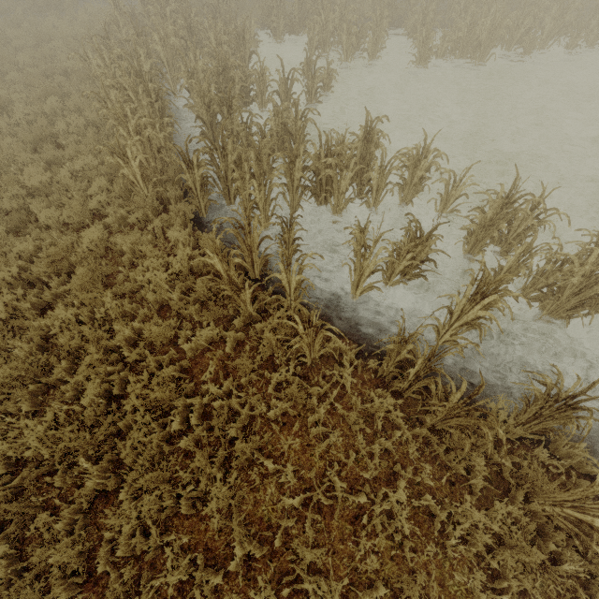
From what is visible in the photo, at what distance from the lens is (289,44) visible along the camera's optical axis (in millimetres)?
13055

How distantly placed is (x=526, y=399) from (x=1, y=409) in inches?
318

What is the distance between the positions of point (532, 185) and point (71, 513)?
38.4 feet

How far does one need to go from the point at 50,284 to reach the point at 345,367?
594 cm

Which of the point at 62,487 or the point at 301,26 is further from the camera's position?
the point at 301,26

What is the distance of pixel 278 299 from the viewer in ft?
18.8

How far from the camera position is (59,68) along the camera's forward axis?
11.2 meters

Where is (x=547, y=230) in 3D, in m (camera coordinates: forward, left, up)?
(7.16, -5.92, 1.65)

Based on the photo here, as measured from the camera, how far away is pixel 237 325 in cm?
534

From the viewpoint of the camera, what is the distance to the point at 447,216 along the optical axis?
6.91 meters

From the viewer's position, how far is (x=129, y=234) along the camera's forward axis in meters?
6.88

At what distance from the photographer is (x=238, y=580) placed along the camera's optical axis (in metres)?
3.74

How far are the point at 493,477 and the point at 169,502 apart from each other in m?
4.37

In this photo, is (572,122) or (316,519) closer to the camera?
(316,519)

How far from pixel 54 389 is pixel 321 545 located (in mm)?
4924

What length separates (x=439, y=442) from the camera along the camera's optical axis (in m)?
4.12

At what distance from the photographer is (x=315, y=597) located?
3.48m

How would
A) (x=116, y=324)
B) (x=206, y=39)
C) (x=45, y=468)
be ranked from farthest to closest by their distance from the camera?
(x=206, y=39) > (x=116, y=324) > (x=45, y=468)

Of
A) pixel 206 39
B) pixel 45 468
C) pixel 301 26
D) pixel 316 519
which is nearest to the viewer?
pixel 316 519

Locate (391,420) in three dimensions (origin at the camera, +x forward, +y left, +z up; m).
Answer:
(4.57, -1.41, -1.85)

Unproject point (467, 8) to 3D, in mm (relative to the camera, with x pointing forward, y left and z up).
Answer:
(10828, -6074, 10507)

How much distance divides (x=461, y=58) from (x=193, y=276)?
12374 millimetres
